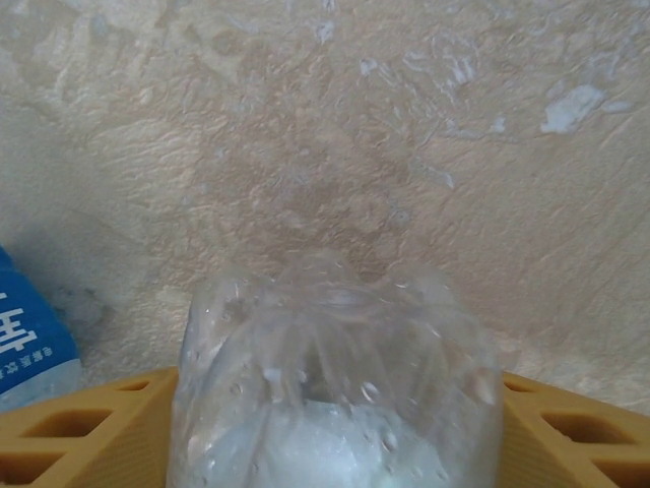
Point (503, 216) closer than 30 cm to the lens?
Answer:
yep
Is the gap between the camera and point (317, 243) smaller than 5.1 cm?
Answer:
nope
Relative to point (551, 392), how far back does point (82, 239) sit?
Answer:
~4.4 cm
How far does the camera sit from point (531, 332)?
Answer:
~11.0 cm
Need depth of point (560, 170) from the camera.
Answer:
~10.5 cm
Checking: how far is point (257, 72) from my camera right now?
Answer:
~11.1 cm
